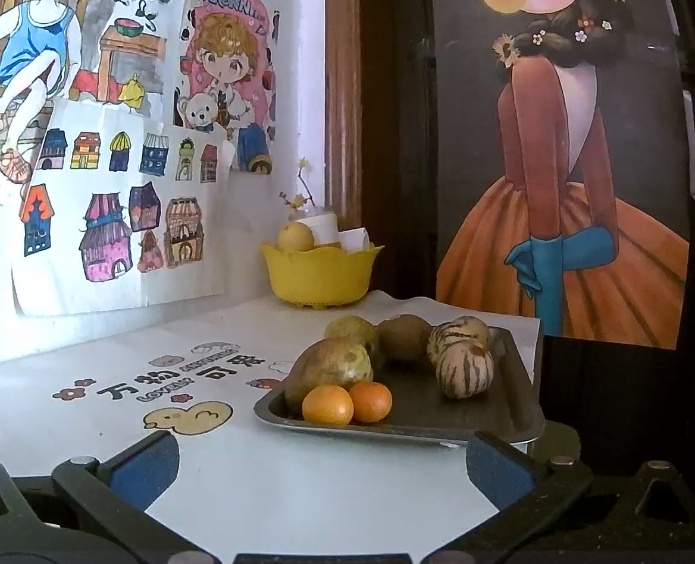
The spot at pixel (x=638, y=147): less than 110 cm from camera?
1. No
2. Yes
2
The spot at pixel (x=614, y=97): less than 30 cm from camera?
1. No
2. Yes
1
The spot at pixel (x=220, y=553): less than 7 cm from camera?
1. No
2. Yes
1
The spot at pixel (x=365, y=216): less than 110 cm from camera?
1. Yes
2. No
1
The spot at pixel (x=263, y=236): less than 100 cm from camera?
1. No
2. Yes
2
The spot at pixel (x=466, y=362): less than 20 cm from camera?
1. Yes
2. No
2
